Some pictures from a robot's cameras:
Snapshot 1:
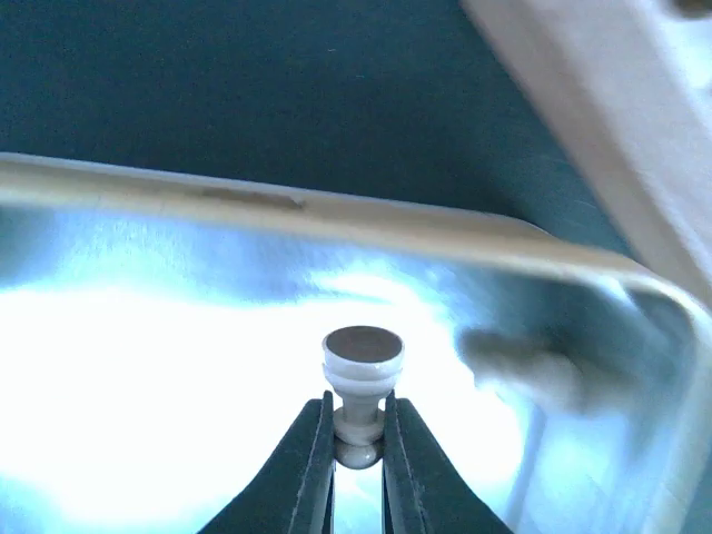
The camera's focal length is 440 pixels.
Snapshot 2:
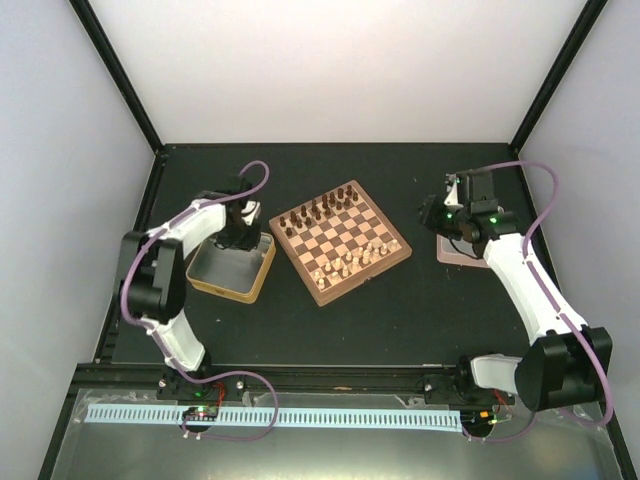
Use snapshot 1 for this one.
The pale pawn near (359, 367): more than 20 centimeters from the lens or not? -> No.
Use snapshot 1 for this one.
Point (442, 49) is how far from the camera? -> 11.5 centimeters.
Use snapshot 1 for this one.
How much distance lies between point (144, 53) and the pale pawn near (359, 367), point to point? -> 10.0 centimeters.
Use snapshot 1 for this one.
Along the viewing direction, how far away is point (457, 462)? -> 14.4 centimeters.
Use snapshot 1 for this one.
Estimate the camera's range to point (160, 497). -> 14.9 centimeters.
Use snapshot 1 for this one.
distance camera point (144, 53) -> 11.4 centimeters.
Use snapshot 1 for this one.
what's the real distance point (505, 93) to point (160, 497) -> 16.9 centimeters.
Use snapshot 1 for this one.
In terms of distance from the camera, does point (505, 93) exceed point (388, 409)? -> Yes.
